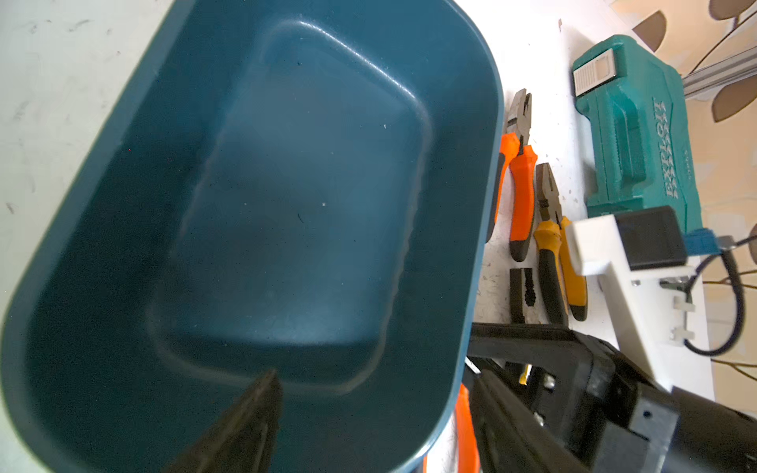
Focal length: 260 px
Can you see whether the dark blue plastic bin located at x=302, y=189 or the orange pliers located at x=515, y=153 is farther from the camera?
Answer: orange pliers
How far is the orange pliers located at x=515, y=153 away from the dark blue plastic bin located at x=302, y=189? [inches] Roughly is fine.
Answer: 8
